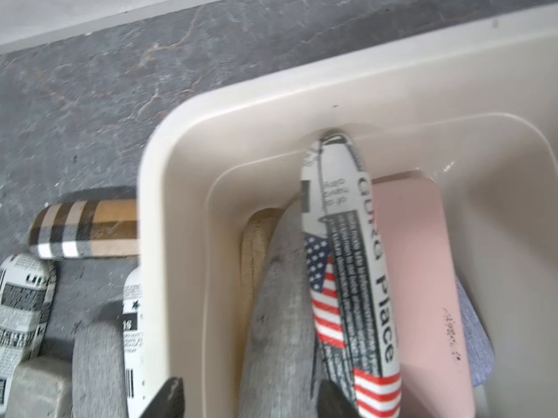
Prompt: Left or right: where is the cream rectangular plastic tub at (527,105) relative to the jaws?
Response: right

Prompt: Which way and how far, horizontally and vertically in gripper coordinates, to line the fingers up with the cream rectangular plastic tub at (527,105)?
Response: right 14.1 centimetres / up 7.4 centimetres

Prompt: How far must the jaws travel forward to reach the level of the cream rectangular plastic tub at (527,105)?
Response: 9.9 centimetres

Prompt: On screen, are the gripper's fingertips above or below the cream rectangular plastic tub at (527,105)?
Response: below

